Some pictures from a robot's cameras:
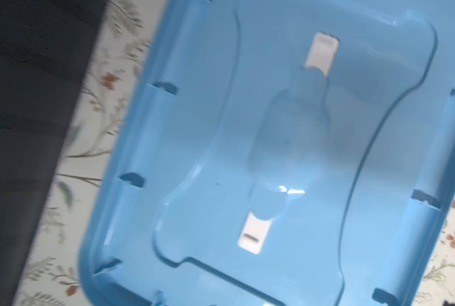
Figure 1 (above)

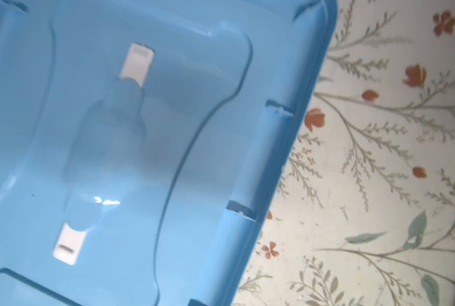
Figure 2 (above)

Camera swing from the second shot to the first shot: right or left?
left
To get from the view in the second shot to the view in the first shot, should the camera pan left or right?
left
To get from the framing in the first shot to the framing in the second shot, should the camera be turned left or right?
right
